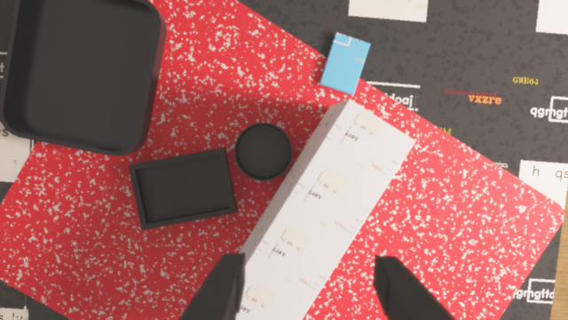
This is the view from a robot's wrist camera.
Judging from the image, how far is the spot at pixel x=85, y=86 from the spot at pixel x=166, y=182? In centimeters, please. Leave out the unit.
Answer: 11.9
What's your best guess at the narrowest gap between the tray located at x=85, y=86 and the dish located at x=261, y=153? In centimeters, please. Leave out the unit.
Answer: 8.6
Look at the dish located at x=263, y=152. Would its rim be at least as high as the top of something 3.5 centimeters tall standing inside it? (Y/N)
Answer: N.
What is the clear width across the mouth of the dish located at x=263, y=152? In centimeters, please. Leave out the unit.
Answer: 5.2
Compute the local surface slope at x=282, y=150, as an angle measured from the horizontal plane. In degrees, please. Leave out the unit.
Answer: 0
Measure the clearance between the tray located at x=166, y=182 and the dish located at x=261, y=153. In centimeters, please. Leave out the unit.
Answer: 0.9
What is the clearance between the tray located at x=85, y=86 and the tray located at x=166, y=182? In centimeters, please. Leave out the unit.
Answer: 1.0
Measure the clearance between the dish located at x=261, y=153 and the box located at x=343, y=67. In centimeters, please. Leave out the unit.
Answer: 5.8
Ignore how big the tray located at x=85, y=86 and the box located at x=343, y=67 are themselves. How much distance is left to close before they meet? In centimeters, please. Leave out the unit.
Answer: 15.3
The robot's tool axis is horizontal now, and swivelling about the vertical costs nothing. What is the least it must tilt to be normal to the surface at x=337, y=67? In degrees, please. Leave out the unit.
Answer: 90
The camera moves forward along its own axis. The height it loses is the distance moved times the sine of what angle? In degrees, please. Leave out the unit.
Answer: 86
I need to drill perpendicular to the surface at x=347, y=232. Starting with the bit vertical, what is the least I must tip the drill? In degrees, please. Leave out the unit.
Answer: 0
